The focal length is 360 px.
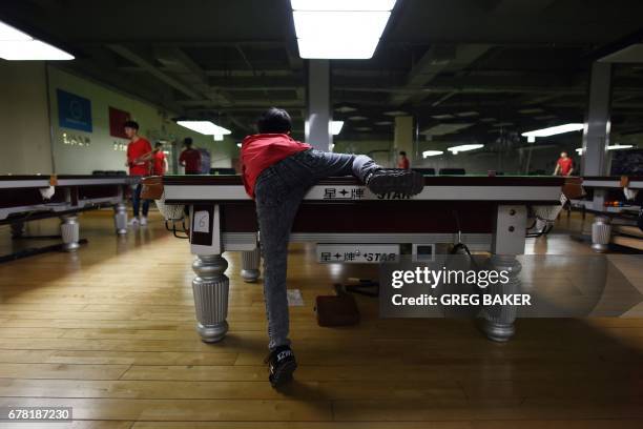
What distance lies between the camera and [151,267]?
361 cm

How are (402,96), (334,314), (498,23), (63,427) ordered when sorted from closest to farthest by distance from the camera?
(63,427), (334,314), (498,23), (402,96)

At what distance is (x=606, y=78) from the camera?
6.40 meters

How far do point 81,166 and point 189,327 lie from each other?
7.91 metres

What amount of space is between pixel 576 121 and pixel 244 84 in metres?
8.67

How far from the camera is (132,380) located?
1645 mm

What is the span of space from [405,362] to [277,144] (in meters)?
1.25

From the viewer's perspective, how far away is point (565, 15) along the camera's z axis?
5.38 meters

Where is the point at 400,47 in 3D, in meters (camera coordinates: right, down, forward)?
(1.68, -3.52, 7.54)

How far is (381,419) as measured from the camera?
4.56 feet

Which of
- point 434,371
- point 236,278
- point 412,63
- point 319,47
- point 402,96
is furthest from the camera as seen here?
point 402,96

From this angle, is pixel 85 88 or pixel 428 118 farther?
pixel 428 118

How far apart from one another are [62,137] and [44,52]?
368 cm

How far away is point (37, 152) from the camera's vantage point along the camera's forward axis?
23.1 ft

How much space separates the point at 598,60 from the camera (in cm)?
461

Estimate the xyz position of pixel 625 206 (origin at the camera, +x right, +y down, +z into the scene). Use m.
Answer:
(3.34, -0.09, 3.91)

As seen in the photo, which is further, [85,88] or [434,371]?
[85,88]

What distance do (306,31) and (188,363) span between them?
125 inches

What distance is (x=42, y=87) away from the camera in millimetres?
7086

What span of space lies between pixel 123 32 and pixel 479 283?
6.18 meters

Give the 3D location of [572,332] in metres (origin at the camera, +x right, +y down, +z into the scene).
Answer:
(1.52, 0.72, 2.16)

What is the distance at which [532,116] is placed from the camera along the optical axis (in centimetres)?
1208

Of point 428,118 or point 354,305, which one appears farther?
point 428,118
